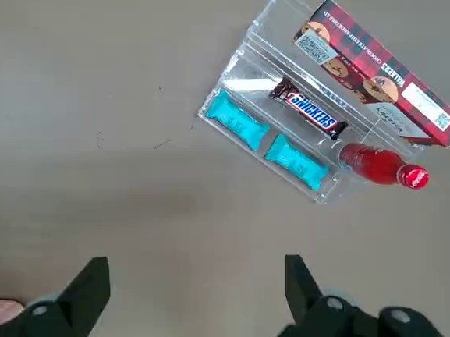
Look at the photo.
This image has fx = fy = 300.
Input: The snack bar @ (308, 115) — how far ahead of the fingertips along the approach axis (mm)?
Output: 369 mm ahead.
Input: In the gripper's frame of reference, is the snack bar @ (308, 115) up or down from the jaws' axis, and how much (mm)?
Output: It's 74 mm up in the gripper's frame.
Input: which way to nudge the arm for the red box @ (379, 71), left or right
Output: Right.
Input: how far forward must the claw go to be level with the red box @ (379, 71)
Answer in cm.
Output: Around 23.0 cm forward.
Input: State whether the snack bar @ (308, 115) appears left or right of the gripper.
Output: Confirmed: right.
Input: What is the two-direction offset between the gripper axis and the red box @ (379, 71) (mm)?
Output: The gripper should go 208 mm right and 127 mm up.
